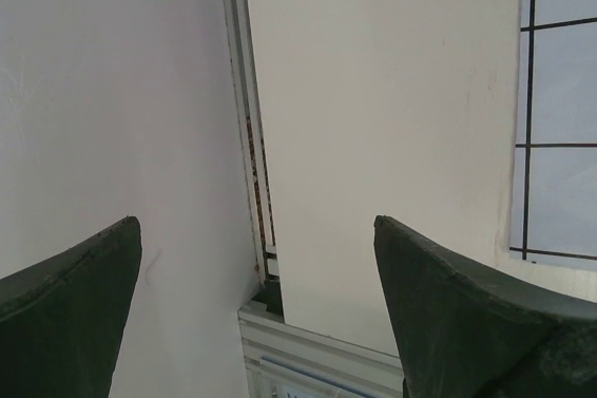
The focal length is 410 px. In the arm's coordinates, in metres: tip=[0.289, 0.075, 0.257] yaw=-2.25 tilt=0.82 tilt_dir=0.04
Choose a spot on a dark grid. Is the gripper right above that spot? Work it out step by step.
Dark grid: at (532, 26)
Spot straight below the gripper: (427, 127)
Gap right in the picture ≈ 0.062 m
Gap up in the picture ≈ 0.077 m
Picture right, in the arm's axes = (cos(yaw), sin(yaw)) = (cos(-2.25), sin(-2.25)) = (-0.628, -0.778)
Picture up, in the arm's axes = (-sin(yaw), cos(yaw)) = (0.778, -0.628)
Move = gap right * picture right + gap up * picture up = 0.062 * (-0.628, -0.778) + 0.077 * (0.778, -0.628) = (0.021, -0.097) m
Target = tip + move = (0.289, 0.075) + (0.021, -0.097) = (0.310, -0.022) m
Length of the move = sqrt(0.021^2 + (-0.097)^2) = 0.099 m
Lined up (within 0.02 m)? 0.099 >= 0.02, so no
